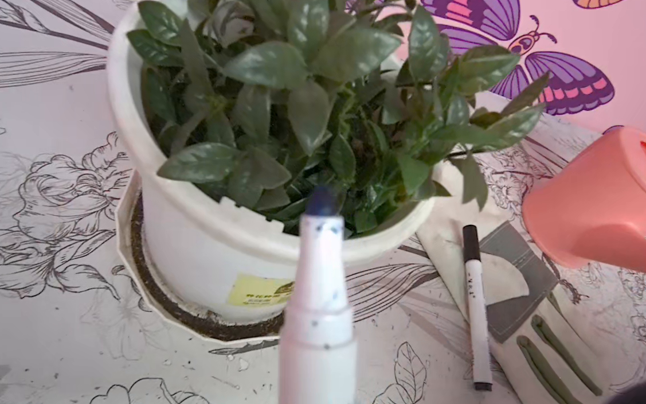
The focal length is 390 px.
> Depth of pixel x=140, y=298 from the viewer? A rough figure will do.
It's roughly 25 cm from the lens.
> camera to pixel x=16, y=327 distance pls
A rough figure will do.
21 cm, roughly.
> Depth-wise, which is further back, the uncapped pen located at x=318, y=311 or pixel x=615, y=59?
My answer is pixel x=615, y=59.
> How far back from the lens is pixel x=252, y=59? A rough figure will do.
The depth is 11 cm.
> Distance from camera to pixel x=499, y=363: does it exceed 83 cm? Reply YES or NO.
NO.
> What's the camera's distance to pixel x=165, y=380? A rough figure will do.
Looks like 23 cm.
